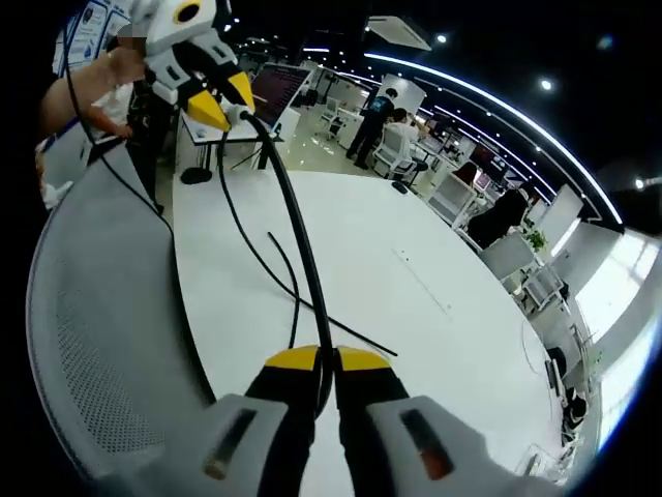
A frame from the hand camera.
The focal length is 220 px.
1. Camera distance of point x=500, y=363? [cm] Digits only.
45
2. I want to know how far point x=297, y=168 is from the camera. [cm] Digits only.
266
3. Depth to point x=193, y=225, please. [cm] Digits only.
42
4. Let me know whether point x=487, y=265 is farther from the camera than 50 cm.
yes
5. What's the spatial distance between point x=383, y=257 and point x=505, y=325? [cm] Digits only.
59
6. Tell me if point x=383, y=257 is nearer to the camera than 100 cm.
yes
